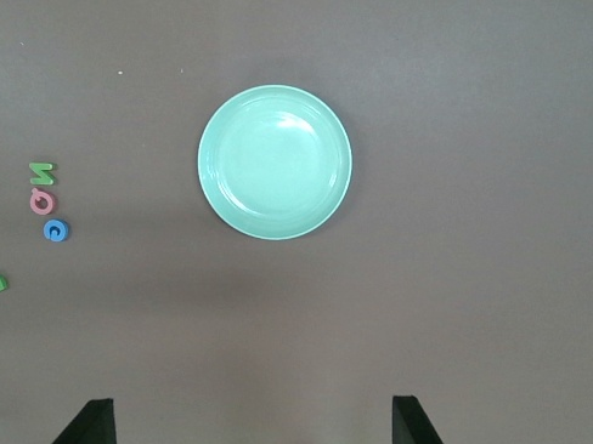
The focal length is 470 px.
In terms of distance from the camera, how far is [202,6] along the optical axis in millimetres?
597

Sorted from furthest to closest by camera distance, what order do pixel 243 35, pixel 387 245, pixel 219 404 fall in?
pixel 219 404 > pixel 387 245 > pixel 243 35

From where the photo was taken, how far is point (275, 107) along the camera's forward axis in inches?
24.09

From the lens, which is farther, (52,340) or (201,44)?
(52,340)

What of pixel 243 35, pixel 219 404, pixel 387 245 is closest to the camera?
pixel 243 35

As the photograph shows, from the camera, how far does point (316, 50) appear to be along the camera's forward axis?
0.604 m

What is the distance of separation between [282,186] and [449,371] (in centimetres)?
36.1

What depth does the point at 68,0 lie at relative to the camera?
0.597m

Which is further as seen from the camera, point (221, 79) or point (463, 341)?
point (463, 341)

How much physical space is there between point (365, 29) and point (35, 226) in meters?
0.520

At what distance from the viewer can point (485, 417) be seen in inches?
27.23

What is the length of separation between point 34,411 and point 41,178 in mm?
365

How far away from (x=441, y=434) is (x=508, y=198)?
363 millimetres

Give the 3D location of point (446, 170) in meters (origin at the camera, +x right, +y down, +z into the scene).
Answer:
(0.198, -0.068, 0.628)

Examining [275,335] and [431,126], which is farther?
[275,335]

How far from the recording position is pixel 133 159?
2.073ft

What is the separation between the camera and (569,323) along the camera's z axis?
0.663m

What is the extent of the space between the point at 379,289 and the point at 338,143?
8.28 inches

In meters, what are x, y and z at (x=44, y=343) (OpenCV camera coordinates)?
(-0.376, 0.182, 0.683)

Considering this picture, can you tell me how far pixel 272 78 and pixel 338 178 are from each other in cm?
15.5

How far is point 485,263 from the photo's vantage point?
0.649 m

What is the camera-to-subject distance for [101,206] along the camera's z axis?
0.644m

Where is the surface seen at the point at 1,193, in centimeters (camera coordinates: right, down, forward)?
(-41.2, -4.0, 64.3)
